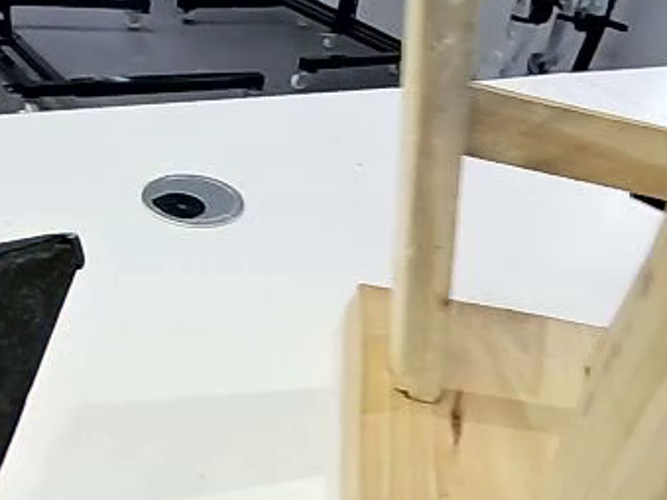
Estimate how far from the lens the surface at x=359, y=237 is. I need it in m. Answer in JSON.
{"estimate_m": 0.367}
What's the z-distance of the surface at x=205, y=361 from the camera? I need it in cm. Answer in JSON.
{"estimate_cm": 26.4}
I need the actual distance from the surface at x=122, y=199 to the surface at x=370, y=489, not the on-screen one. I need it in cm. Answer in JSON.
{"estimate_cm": 21.6}
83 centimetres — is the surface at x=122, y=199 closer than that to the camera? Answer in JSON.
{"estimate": true}
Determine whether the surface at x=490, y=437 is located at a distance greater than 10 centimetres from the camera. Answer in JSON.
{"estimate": true}
